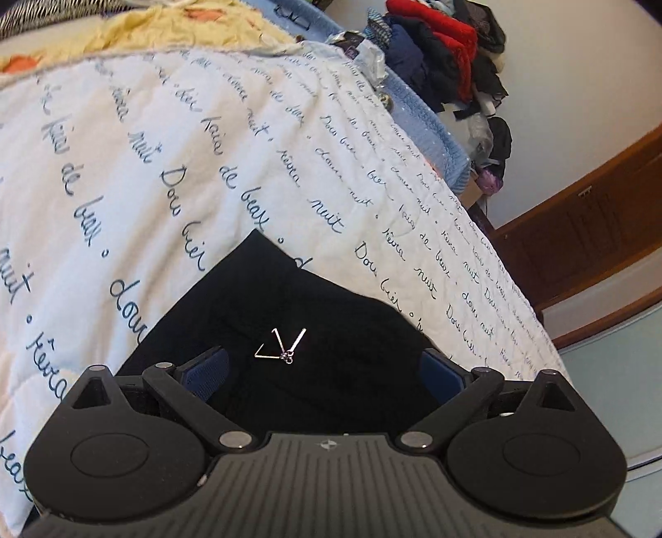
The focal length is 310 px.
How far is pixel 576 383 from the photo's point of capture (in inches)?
39.97

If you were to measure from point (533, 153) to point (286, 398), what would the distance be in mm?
2307

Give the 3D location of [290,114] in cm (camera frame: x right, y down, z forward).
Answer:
(-4.4, -19.0, 31.9)

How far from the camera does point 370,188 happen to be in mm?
364

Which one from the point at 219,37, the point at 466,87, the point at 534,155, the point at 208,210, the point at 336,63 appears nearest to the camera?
the point at 208,210

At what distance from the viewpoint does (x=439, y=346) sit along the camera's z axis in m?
0.323

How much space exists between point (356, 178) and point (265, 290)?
0.207 meters

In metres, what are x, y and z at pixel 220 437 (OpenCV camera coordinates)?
(-0.025, 0.037, 0.061)

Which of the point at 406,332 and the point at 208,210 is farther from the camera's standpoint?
the point at 406,332

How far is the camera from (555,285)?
2049 mm

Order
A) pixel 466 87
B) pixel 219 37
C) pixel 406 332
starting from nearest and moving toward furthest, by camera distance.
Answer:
pixel 406 332
pixel 219 37
pixel 466 87

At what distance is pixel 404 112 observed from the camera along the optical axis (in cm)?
70.3

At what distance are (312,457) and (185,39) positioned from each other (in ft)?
1.644

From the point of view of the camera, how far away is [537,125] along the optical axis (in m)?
1.545

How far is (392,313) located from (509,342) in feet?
1.032

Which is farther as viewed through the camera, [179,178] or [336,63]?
[336,63]

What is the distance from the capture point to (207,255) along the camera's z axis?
0.204 metres

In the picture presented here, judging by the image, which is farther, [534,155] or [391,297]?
[534,155]

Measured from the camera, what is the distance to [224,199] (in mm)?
229

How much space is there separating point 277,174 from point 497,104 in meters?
1.943

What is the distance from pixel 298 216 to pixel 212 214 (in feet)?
0.268

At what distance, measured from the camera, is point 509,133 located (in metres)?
1.638

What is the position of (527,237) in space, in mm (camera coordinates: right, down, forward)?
(1540, -315, 1984)
